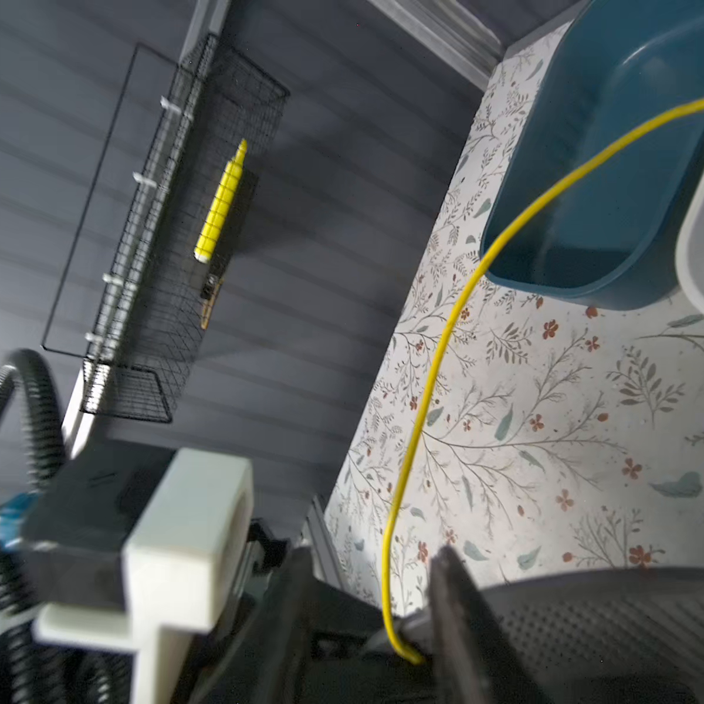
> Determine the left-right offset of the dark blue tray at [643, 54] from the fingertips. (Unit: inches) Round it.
right 9 inches
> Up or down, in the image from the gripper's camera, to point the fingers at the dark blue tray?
up
